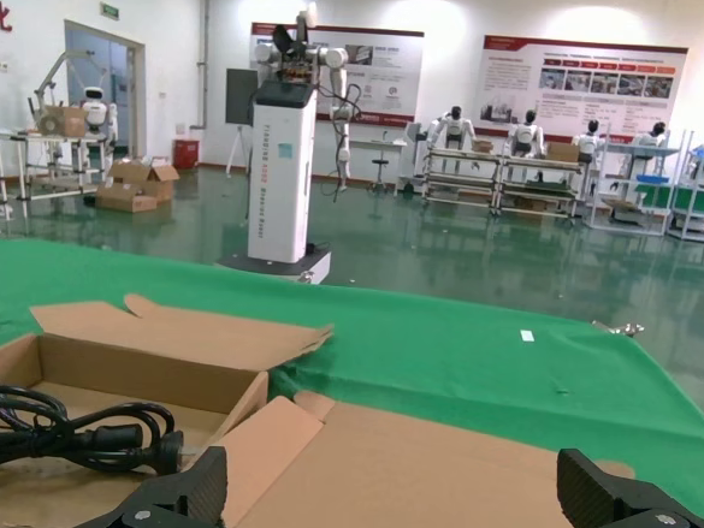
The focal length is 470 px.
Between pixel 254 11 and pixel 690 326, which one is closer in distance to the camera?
pixel 690 326

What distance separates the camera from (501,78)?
6.248 metres

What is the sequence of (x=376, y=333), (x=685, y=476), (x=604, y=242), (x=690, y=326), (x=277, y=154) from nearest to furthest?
(x=685, y=476) < (x=376, y=333) < (x=277, y=154) < (x=690, y=326) < (x=604, y=242)

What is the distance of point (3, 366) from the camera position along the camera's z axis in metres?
0.440

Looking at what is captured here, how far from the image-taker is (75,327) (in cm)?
51.6

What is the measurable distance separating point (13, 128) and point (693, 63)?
310.47 inches

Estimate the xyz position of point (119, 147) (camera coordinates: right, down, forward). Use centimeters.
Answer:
(-304.2, -153.2, 616.2)

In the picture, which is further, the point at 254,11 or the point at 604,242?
the point at 254,11

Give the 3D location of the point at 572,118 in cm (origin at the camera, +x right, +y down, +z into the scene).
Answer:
(293.3, -194.2, 621.1)

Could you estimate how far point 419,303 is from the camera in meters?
0.787

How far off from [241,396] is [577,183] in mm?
6330

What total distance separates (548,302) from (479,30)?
175.14 inches

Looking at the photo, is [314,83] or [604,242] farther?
[604,242]

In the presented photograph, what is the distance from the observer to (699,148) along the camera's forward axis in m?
5.438

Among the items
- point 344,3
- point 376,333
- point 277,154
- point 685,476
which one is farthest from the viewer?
point 344,3

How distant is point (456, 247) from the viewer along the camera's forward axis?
4.396 meters

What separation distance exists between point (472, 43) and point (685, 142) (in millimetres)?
2968

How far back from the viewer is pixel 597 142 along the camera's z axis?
18.923ft

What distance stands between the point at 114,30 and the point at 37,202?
240.5 centimetres

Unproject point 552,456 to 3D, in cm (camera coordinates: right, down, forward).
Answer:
(18.4, 17.7, 42.8)

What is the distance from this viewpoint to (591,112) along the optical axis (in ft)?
20.199

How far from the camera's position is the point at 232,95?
21.165ft

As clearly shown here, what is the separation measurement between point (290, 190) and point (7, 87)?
3.982 meters
